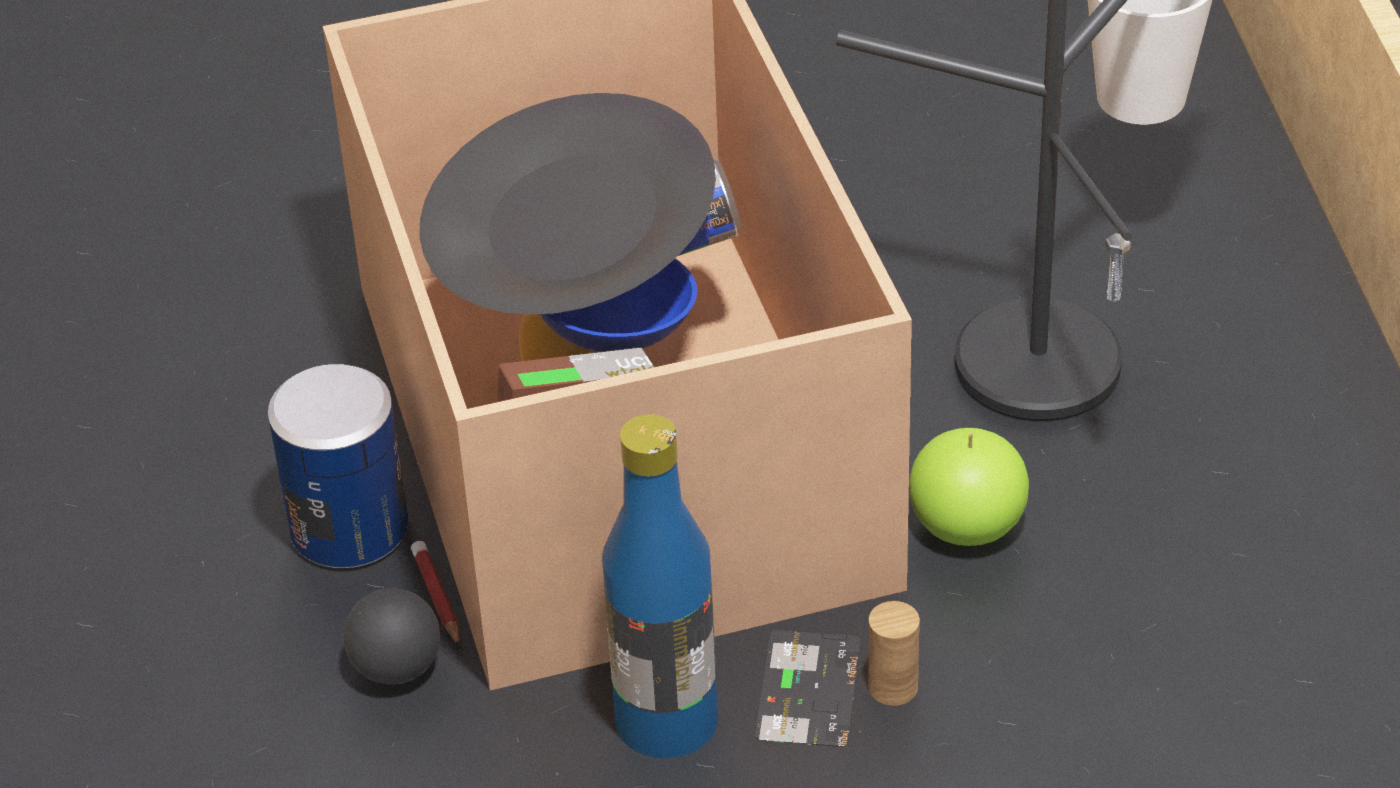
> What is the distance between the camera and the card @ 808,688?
Its depth is about 1.77 m.
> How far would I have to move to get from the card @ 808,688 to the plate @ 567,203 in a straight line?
0.34 m or so.
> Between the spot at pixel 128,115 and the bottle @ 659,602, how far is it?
Approximately 0.75 m.
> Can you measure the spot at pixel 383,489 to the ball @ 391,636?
Around 0.11 m.
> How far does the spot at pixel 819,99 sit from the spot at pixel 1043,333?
Approximately 0.33 m.
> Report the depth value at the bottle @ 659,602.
Its depth is about 1.65 m.
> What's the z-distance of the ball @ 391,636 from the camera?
It's roughly 1.75 m from the lens.
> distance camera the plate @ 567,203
Roughly 1.87 m from the viewpoint.
